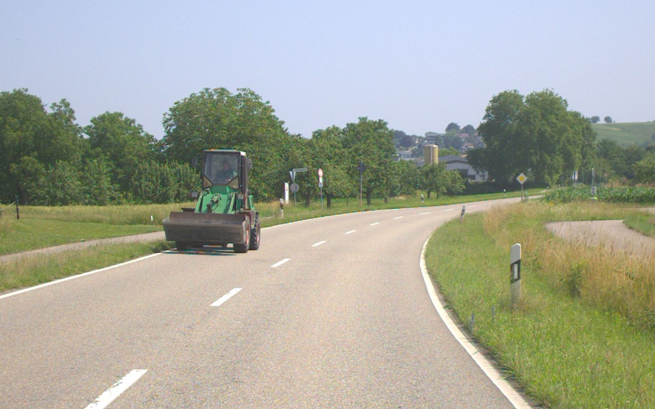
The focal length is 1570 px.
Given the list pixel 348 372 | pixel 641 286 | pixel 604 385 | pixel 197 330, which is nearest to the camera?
pixel 604 385

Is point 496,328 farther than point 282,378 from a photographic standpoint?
Yes

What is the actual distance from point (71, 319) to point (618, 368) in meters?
8.02

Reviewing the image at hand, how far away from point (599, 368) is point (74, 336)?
6.28 metres

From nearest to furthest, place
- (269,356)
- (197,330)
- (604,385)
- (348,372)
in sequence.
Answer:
(604,385) → (348,372) → (269,356) → (197,330)

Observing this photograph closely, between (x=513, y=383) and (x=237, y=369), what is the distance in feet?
8.31

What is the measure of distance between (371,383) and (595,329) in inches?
186

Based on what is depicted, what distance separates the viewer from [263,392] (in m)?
12.7

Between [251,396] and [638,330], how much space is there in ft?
18.9

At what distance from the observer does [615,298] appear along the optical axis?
20.8 meters

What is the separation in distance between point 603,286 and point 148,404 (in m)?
11.3

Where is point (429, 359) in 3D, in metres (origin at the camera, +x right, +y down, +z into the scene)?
(1.01, 1.52, 15.52)

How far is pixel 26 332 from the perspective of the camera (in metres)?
17.1

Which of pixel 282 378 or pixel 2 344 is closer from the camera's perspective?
pixel 282 378

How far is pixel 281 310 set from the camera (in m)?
21.5

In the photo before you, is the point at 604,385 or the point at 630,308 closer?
the point at 604,385

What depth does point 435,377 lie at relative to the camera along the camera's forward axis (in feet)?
45.9

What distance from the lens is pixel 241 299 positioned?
23.3 m

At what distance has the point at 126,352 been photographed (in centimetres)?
1531

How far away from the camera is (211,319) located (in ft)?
64.1

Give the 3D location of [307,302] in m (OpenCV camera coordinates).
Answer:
(-0.30, 1.42, 22.87)

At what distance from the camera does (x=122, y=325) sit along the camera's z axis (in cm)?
1835

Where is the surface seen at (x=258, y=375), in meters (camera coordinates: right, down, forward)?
(-0.61, 1.49, 13.82)
